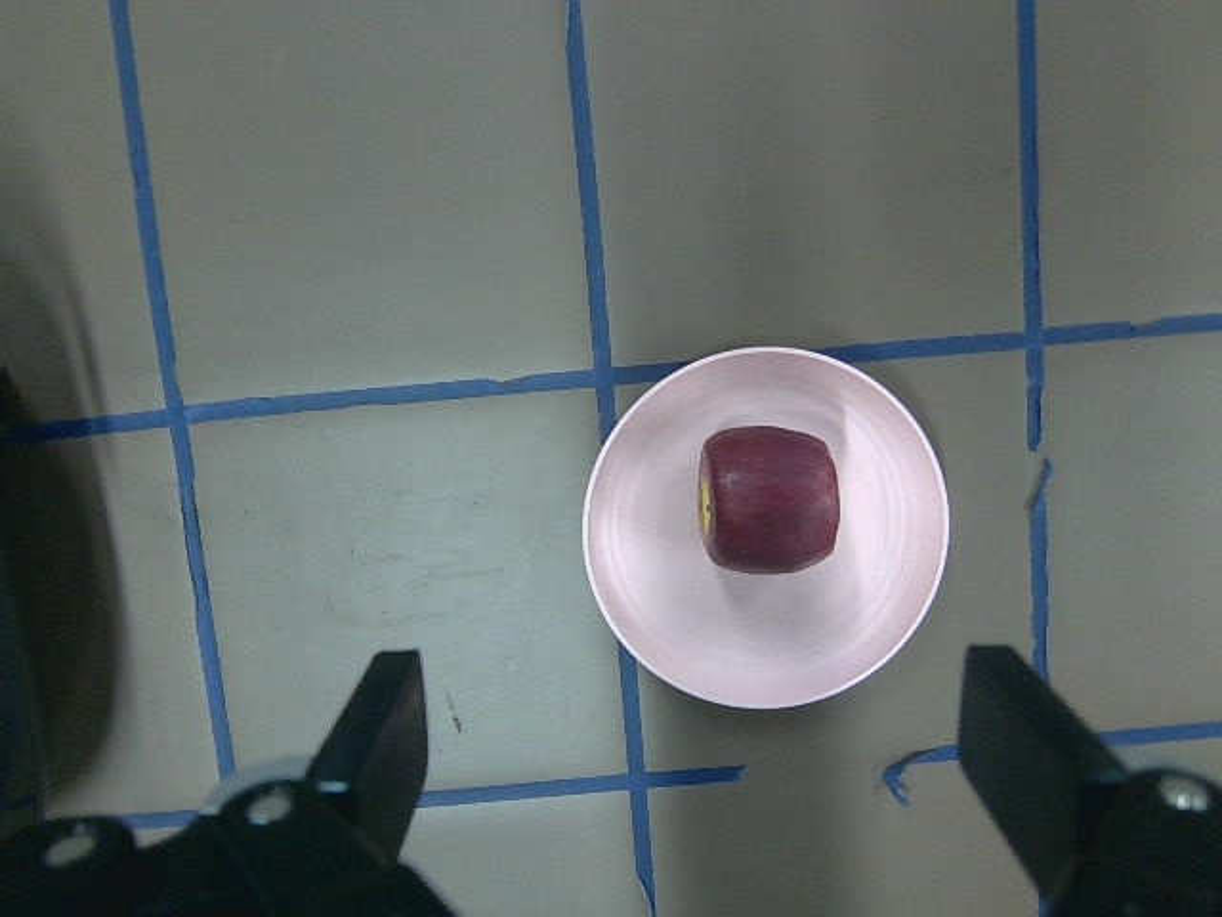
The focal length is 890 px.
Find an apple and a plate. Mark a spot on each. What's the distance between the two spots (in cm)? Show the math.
Apple: at (770, 488), depth ≈ 42.3 cm
Plate: at (732, 639), depth ≈ 50.5 cm
Gap across the image ≈ 8.9 cm
Depth gap = 50.5 - 42.3 = 8.2 cm
Straight-line distance = √(gap across the image² + depth gap²) = √(8.9² + 8.2²) = 12.1 cm
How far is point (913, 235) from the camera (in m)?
0.486
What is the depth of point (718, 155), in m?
0.480
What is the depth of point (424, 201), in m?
0.481
